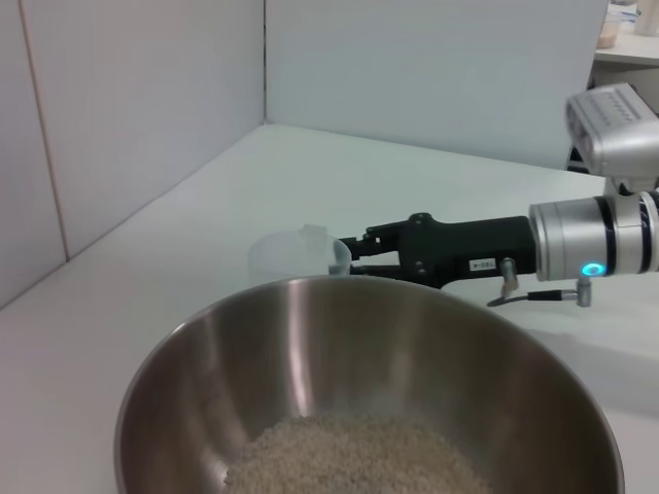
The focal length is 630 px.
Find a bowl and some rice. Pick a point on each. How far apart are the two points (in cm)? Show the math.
Bowl: pixel (307, 347), depth: about 38.7 cm
Rice: pixel (333, 453), depth: about 36.8 cm
Difference in the image plane: about 6.1 cm
Depth difference = 38.7 - 36.8 = 1.9 cm
Total distance = sqrt(difference in the image plane^2 + depth difference^2) = sqrt(6.1^2 + 1.9^2) = 6.4 cm
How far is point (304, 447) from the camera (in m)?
0.369
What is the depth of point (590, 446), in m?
0.297
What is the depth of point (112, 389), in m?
0.413
